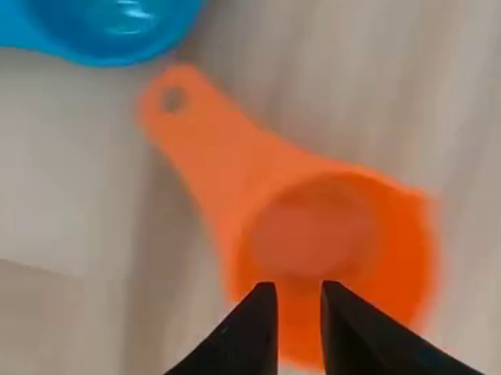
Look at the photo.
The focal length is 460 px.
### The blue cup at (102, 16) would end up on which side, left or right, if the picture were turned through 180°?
Right

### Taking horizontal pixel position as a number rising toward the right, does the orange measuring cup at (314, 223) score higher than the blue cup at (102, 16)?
Yes

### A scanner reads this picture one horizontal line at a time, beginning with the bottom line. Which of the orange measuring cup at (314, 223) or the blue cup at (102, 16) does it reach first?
The orange measuring cup

